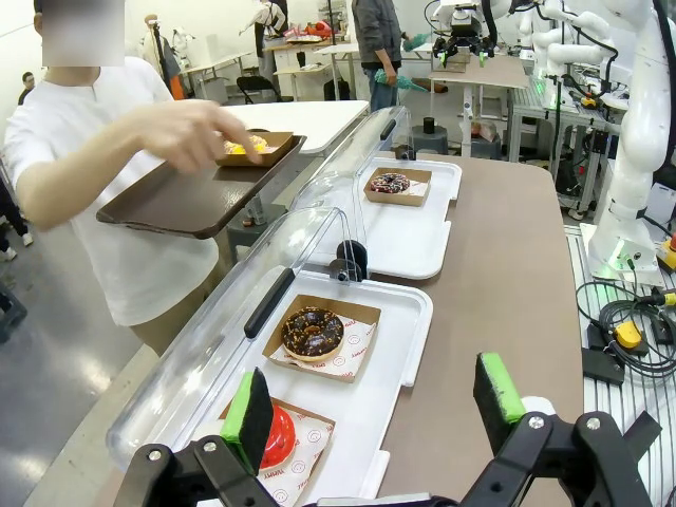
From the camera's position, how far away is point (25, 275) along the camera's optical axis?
2.343 m

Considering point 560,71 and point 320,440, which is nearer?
point 320,440

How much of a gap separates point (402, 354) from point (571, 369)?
262 mm

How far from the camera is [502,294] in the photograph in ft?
2.028

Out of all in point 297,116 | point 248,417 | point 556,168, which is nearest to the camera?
point 248,417

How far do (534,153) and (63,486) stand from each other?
3.601 m

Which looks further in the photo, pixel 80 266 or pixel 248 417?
pixel 80 266

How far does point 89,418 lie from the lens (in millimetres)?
1388

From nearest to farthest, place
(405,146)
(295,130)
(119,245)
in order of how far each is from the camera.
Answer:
(119,245)
(405,146)
(295,130)

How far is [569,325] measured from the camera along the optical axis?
542 millimetres

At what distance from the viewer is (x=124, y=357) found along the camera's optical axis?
1.678 meters

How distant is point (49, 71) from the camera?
43.0cm

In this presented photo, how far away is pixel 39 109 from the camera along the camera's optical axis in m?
0.426

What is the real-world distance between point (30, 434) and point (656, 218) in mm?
3567

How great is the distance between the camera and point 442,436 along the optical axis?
43.8 cm

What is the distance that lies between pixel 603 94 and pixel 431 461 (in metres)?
2.402

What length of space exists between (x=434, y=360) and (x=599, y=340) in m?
0.416

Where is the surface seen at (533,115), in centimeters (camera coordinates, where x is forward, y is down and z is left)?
(179.9, -78.2, -107.1)

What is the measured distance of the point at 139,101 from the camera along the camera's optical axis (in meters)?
0.572

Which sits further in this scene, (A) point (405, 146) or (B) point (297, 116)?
(B) point (297, 116)

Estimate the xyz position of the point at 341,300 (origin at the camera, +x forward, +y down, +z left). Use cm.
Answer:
(62.9, 6.8, -0.7)

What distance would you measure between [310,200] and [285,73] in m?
2.972

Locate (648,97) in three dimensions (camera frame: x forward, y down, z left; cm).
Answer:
(54.5, -33.1, -63.7)
